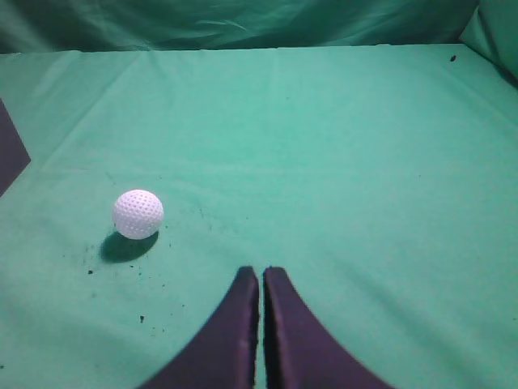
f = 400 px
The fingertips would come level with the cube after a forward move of 11 inches.
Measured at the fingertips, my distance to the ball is 8 inches.
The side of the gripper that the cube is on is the left.
